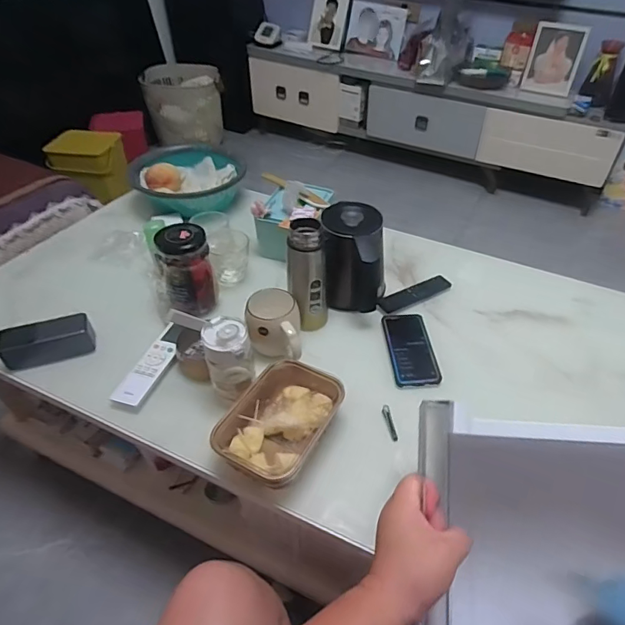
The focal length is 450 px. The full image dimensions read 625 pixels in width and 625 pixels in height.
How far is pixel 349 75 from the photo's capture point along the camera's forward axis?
6.802ft

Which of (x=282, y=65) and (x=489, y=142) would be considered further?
(x=282, y=65)

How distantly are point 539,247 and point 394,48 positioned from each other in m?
1.16

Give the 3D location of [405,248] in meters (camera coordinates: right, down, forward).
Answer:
(0.217, -0.146, 1.022)

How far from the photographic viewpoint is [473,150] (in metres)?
1.97

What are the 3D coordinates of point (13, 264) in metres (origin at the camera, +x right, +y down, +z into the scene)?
(-0.562, -0.091, 0.905)

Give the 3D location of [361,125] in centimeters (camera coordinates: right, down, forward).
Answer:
(24.6, -91.2, 219.7)

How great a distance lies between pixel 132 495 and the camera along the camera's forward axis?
3.112 ft

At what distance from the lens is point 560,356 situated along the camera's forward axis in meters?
0.77

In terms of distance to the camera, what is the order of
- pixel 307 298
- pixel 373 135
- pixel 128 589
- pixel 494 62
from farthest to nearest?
pixel 373 135 → pixel 494 62 → pixel 128 589 → pixel 307 298

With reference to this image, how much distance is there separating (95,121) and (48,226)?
99.1cm

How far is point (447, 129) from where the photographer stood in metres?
1.98

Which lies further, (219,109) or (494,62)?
(219,109)

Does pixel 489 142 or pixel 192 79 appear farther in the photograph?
pixel 192 79

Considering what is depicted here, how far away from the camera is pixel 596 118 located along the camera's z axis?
1701 millimetres

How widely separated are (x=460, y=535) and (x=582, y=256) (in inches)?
75.75

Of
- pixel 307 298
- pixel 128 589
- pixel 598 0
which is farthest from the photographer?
pixel 598 0

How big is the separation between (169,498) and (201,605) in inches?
18.35

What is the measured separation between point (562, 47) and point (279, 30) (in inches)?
51.04

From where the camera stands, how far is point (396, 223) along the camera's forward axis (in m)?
2.21

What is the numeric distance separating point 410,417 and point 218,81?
2.17 meters

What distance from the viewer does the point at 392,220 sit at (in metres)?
2.21

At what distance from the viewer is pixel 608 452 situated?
55.8cm
